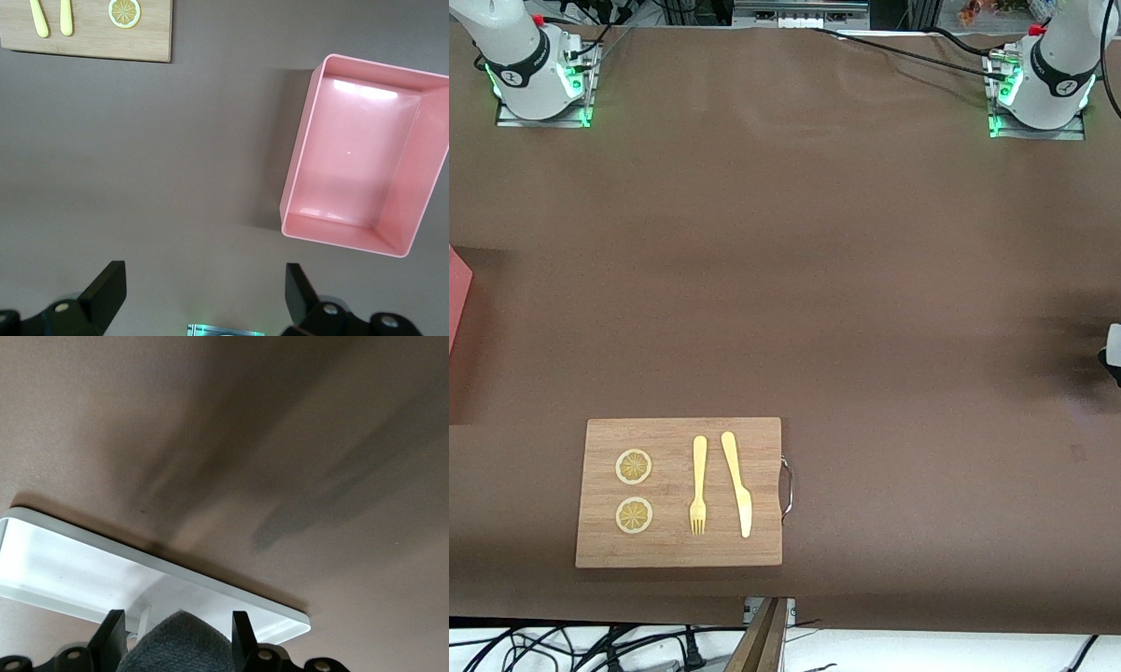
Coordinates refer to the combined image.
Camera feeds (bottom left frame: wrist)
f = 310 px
approach-axis distance from the gripper tips to the small white tray @ column 61, row 569	5.0 cm.
offset from gripper axis to the dark grey cloth @ column 172, row 658	0.3 cm left, 1.4 cm down.
the small white tray @ column 61, row 569 L/R of the jaws	Left.
